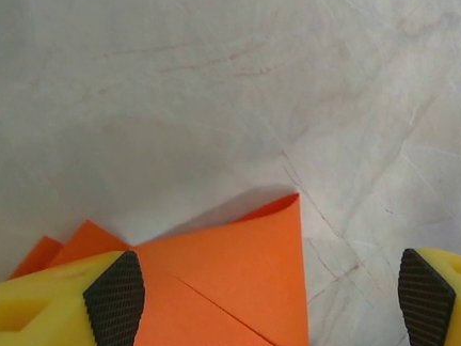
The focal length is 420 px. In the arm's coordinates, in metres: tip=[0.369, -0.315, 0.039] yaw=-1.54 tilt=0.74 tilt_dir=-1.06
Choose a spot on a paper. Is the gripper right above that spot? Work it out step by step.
Paper: at (225, 302)
Where the gripper would land: (219, 240)
Offset right in the picture ~ 0.001 m
Offset up in the picture ~ -0.019 m
Picture right, in the arm's axes = (cos(yaw), sin(yaw)) = (cos(-1.54), sin(-1.54)) = (0.031, -1.000)
Picture up, in the arm's axes = (-sin(yaw), cos(yaw)) = (1.000, 0.031)
Move = offset right * picture right + offset up * picture up = 0.001 * (0.031, -1.000) + (-0.019) * (1.000, 0.031) = (-0.019, -0.002) m
Goal = tip + move = (0.369, -0.315) + (-0.019, -0.002) = (0.350, -0.317) m
Length of the move = sqrt((-0.019)**2 + (-0.002)**2) = 0.019 m
Lined up (within 0.02 m)? 0.019 < 0.02, so yes
